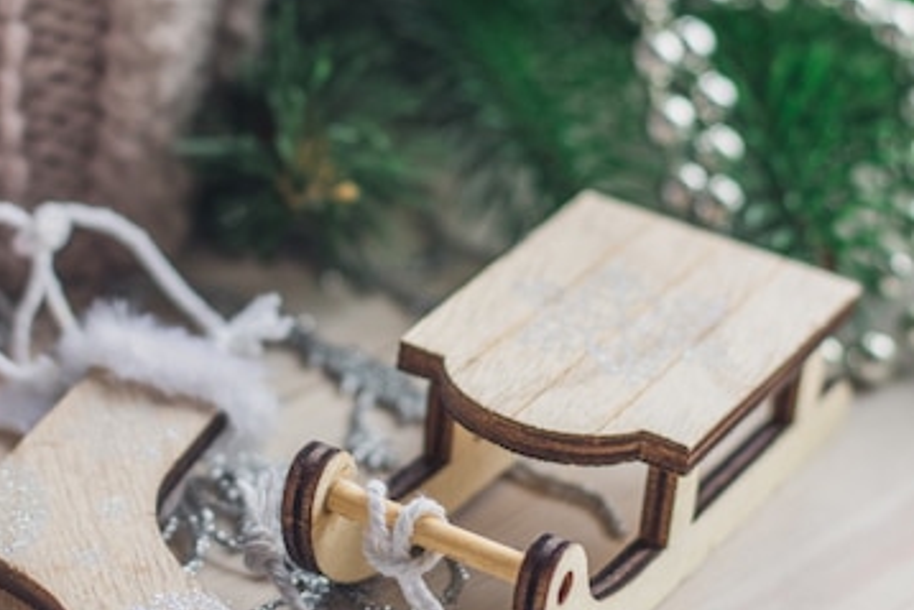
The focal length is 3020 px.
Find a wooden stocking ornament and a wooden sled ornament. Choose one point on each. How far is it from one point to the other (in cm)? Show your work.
Wooden stocking ornament: pixel (103, 534), depth ≈ 41.9 cm
Wooden sled ornament: pixel (601, 396), depth ≈ 42.0 cm
Offset across the image ≈ 7.2 cm
Depth offset = 42.0 - 41.9 = 0.1 cm
Total distance = √(offset across the image² + depth offset²) = √(7.2² + 0.1²) = 7.2 cm
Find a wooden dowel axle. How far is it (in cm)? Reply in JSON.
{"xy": [430, 532], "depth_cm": 41.0}
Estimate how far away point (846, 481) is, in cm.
46.5
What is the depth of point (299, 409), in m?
0.476
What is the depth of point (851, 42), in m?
0.504
